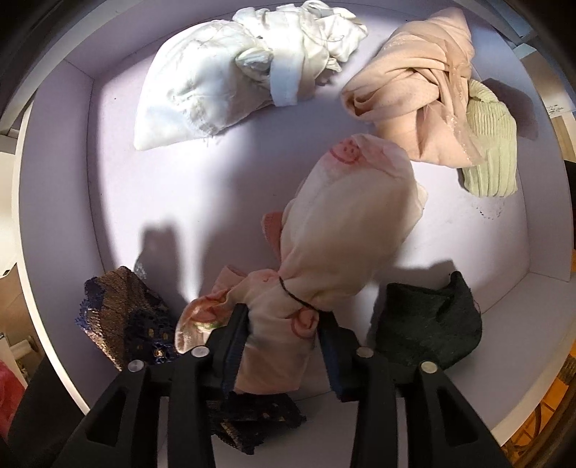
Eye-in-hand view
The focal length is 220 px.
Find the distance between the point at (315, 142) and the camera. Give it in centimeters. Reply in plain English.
From where the picture was taken, the point at (315, 142) is about 9.1 centimeters away.

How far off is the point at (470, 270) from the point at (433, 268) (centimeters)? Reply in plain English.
In the real scene, the point at (433, 268) and the point at (470, 270) are separated by 3.0 centimeters, point to point.

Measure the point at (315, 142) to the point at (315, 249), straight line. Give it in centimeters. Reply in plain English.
From the point at (315, 142) to the point at (315, 249) it is 5.2 centimeters.

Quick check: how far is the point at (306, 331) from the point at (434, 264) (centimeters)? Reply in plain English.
From the point at (306, 331) to the point at (434, 264) it is 7.3 centimeters.

